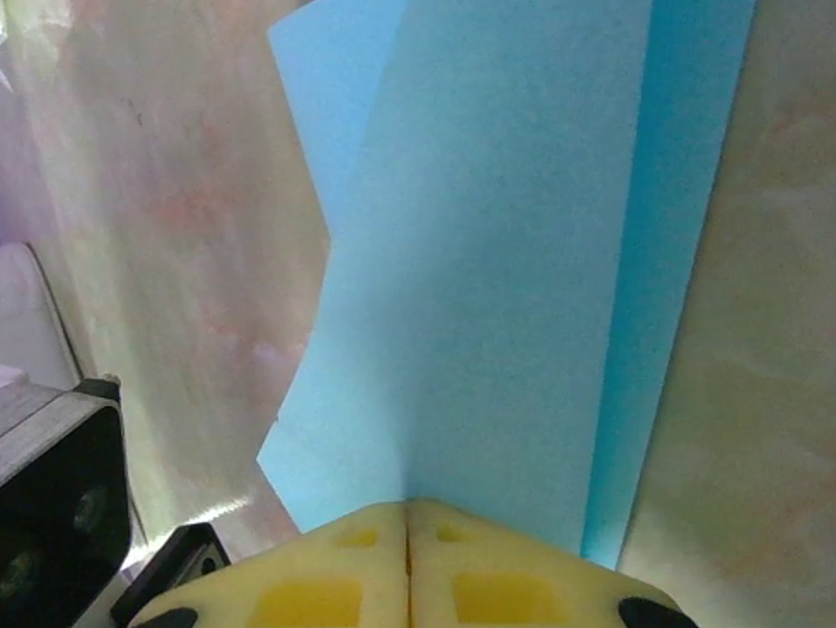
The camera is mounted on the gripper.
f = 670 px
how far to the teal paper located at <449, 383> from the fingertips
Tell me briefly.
From the fingertips, the distance to the teal paper located at <449, 383> comes to 0.022 m.

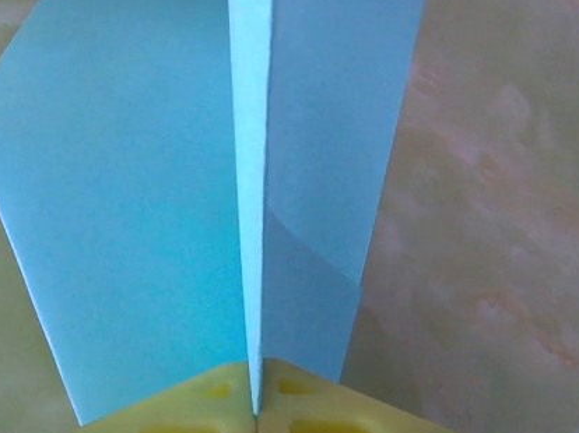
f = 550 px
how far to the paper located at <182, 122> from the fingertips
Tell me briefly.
From the fingertips, the distance to the paper located at <182, 122> comes to 0.066 m.

